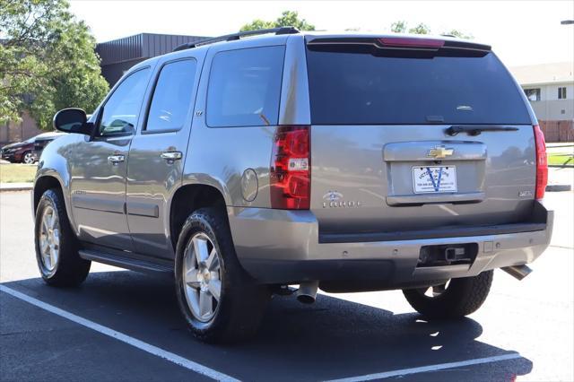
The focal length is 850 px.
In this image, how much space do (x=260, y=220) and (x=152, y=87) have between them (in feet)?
6.95

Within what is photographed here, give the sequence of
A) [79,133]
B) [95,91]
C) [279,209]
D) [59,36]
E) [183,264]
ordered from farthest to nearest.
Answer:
[95,91]
[59,36]
[79,133]
[183,264]
[279,209]

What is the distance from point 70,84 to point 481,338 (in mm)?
34317

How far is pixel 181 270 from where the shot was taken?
6.07 metres

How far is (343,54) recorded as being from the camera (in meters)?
5.44

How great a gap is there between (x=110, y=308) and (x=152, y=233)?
3.37ft

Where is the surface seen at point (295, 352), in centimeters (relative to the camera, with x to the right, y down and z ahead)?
(6, 108, 570)

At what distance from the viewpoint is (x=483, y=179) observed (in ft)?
18.4

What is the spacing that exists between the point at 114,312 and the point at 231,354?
1724 millimetres

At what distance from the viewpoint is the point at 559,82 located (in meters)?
75.1

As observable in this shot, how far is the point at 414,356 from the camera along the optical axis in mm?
5602

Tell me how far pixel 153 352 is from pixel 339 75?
2178 mm

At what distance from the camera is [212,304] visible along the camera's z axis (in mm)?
5855

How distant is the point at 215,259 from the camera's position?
5.75 m

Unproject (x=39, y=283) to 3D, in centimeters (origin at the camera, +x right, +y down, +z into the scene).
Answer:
(-238, 90, 823)

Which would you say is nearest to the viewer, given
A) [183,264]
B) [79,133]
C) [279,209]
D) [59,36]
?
[279,209]

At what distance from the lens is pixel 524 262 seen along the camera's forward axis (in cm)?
586

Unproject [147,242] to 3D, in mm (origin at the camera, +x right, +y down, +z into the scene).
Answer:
(-1084, 401, 6629)

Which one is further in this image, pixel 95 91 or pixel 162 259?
pixel 95 91

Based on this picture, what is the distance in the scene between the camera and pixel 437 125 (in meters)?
5.47

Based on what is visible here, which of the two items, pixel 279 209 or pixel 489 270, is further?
pixel 489 270

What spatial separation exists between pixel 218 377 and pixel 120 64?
5653cm

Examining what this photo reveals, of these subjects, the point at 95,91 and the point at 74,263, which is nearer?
the point at 74,263
